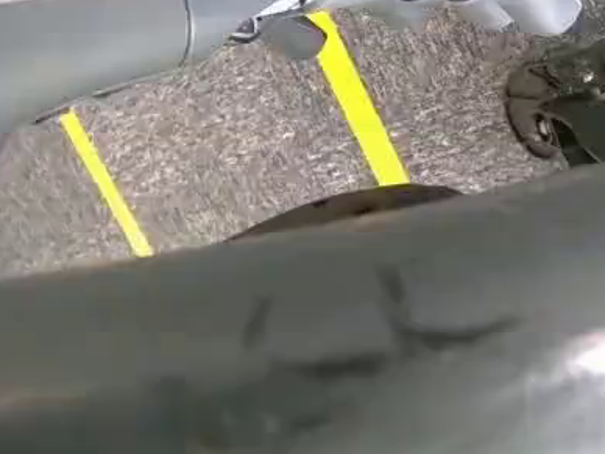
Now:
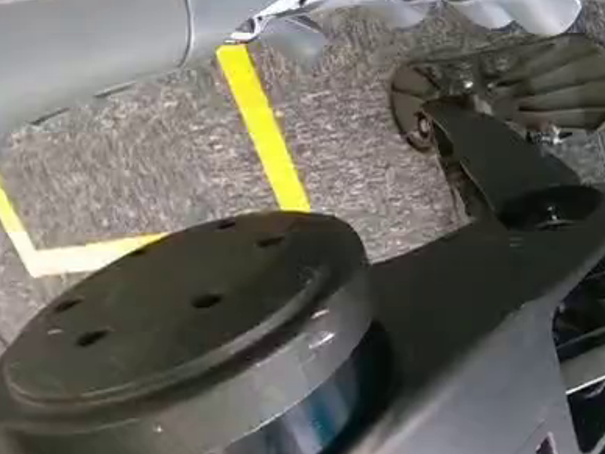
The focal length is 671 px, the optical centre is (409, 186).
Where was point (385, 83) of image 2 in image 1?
[500, 90]
